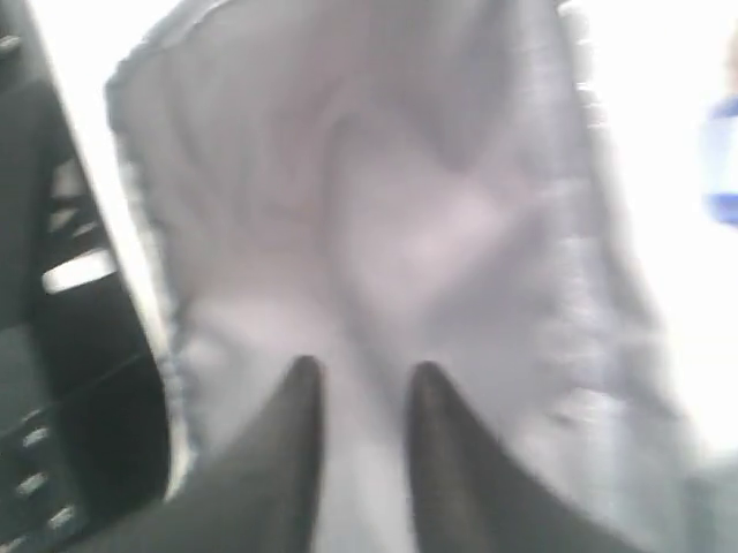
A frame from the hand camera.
Please estimate how far pixel column 532, row 509 lies from pixel column 346, row 262. [centimeters] Answer: That's roughly 22.5 centimetres.
Is it the case that pixel column 667, row 454 is closer to the camera than pixel column 346, row 330? Answer: yes
Next, the distance between pixel column 221, row 70 and pixel column 713, row 47. [centimeters] Answer: Just about 25.9 centimetres.
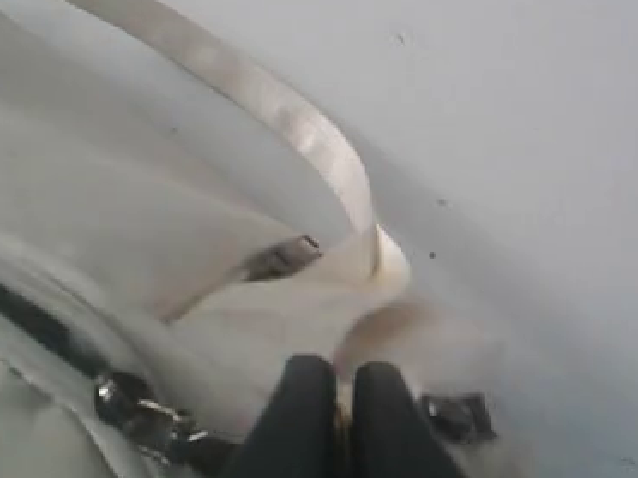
Please estimate how far pixel column 561, row 316 lies from pixel column 537, row 312. [centimeters] Answer: That's roughly 1.0 centimetres.
Next, the distance between pixel column 162, row 67 and pixel column 534, row 355. [centimeters] Answer: Just about 19.0 centimetres.
